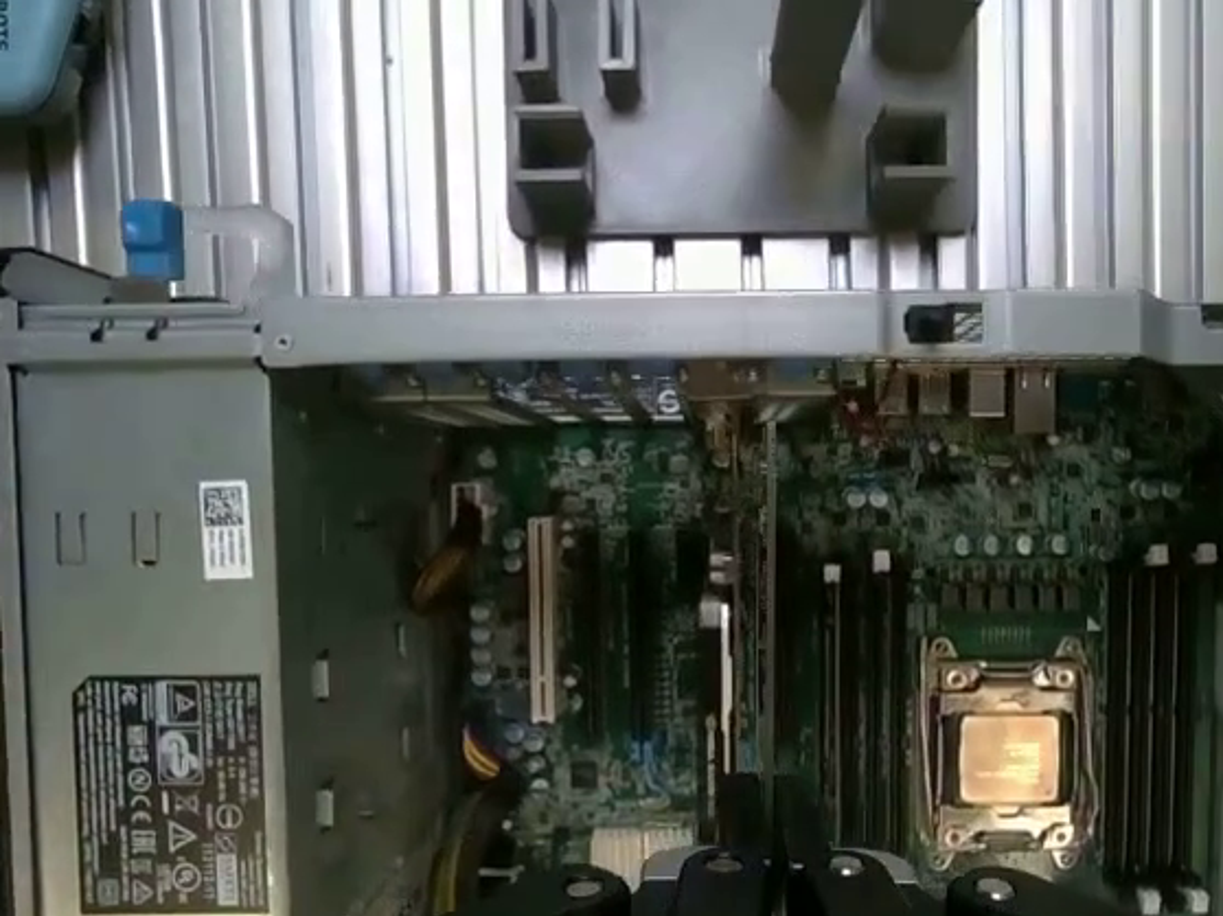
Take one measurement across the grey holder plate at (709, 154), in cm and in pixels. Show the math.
True span ≈ 20.0 cm
Opposite edges: (509, 119), (974, 119)
Span in pixels = 974 - 509 = 465 px
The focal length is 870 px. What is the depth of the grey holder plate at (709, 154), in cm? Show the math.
Depth = focal length * true span / span in pixels = 870 * 20.0 / 465 = 37.4 cm
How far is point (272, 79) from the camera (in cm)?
37.9
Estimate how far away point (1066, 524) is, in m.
0.368
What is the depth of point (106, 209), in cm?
38.1
